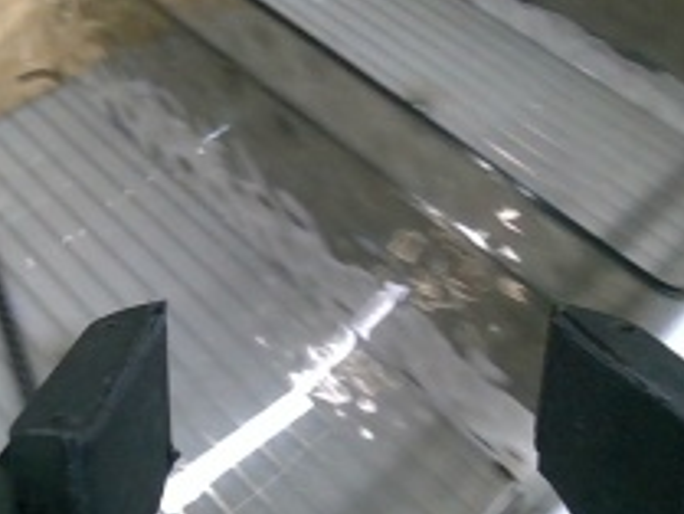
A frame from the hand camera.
Need depth of the spot at pixel 4,365 from the camera. Report lengths in inches. Number only. Answer: 8.6
What depth does the camera see the spot at pixel 283,509 at, in inches? Number only. Answer: 7.9
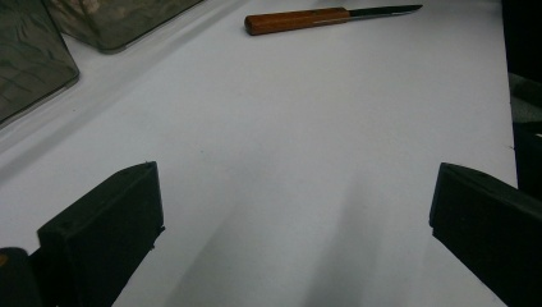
Need depth of the spot at pixel 414,192 from the camera. Report lengths in inches. Number only. Answer: 6.0
What depth does the camera see the spot at pixel 297,54 at, in inches? Number only. Answer: 8.7
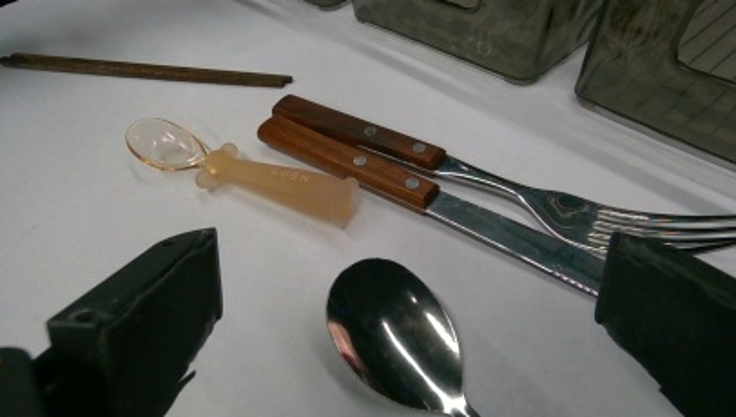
Need depth of the spot at pixel 374,349 from the camera. Report lengths in inches. Number only. Answer: 4.5
What depth does the camera see the spot at pixel 405,77 at, in inches? Number only. Answer: 9.0
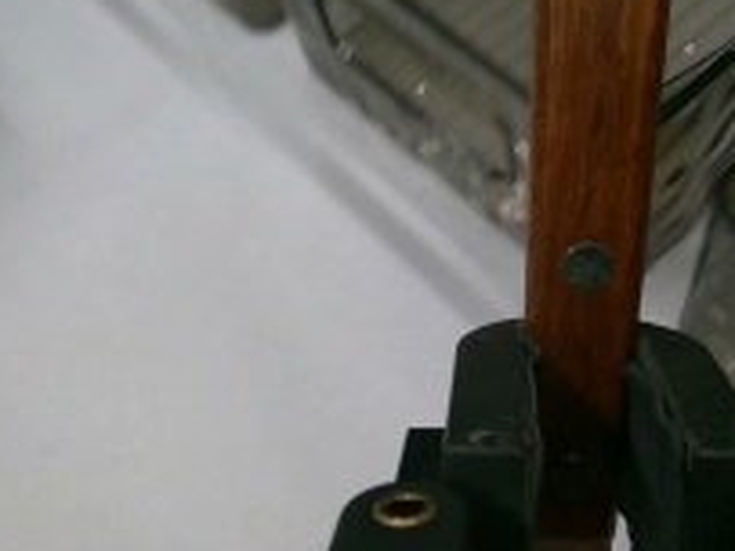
Need depth of the spot at pixel 599,34 from the camera. Report lengths in inches. Number only. Answer: 2.9
What depth does the camera see the spot at pixel 541,226 at, in inches? Number only. Answer: 3.0
